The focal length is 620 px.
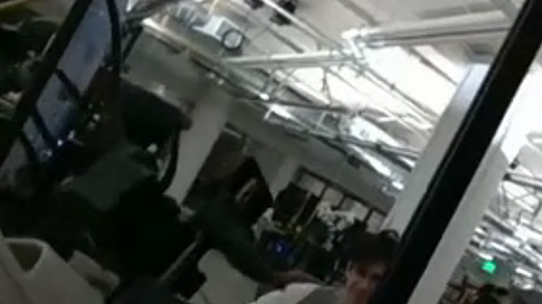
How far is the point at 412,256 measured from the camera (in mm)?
691

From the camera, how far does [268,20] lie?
528.0cm

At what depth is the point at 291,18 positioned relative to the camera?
5248 millimetres

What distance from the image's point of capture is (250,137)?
5.158m

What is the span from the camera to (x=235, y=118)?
518.4 cm

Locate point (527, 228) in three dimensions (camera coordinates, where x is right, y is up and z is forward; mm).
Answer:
(2123, -620, 4871)

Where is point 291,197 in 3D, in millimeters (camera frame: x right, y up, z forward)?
(176, -361, 4970)

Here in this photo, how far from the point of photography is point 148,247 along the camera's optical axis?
1.377 feet

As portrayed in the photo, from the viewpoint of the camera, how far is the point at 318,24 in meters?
5.244

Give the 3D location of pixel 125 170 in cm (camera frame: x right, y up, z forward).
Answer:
(-9.0, -1.3, 41.4)

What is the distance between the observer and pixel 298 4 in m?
5.276

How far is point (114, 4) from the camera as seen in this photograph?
3.172ft
